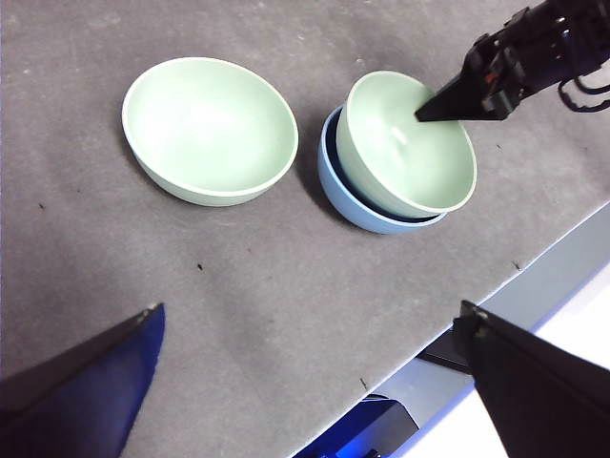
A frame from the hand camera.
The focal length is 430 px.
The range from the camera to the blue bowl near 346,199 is 355 millimetres.
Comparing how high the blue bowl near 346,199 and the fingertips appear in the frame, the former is higher.
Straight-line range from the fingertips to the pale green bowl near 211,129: 308 millimetres.
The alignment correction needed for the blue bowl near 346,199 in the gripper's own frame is 28 millimetres right and 30 millimetres down.
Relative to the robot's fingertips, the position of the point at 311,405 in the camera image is lower.
